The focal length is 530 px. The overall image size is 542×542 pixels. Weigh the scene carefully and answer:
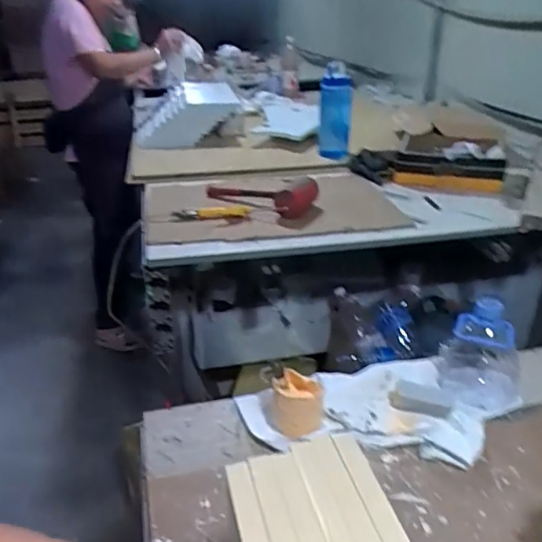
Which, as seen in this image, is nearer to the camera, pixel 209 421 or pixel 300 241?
pixel 209 421

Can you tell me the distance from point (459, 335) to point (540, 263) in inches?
52.59

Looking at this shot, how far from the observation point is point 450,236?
1.331 m

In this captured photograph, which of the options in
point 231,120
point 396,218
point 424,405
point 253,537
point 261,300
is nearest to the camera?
point 253,537

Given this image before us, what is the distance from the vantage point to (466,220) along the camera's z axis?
1355 mm

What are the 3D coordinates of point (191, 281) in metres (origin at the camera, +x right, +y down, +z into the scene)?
(-0.246, 0.033, 1.645)

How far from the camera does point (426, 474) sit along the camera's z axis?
59.9cm

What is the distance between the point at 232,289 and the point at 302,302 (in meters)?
0.234

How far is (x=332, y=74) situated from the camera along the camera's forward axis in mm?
1616

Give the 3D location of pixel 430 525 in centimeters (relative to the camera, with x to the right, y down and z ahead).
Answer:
(16.1, 25.7, 53.8)

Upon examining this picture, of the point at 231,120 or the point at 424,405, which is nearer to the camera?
the point at 424,405

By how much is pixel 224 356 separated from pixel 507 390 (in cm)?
118.1

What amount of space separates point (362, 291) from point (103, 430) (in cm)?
111.5

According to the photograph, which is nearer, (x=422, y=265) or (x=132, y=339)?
(x=422, y=265)

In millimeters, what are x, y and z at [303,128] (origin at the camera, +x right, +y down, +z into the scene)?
(134, -587, 2194)

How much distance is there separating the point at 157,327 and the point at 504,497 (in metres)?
0.930

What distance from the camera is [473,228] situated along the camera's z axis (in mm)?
1325

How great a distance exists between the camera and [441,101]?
8.210 ft

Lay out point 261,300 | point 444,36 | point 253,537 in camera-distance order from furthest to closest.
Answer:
point 444,36 > point 261,300 > point 253,537

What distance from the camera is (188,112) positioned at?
2194 mm

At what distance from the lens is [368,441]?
626 mm

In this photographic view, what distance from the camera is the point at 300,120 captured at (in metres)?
2.204

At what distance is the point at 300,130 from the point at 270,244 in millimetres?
1051
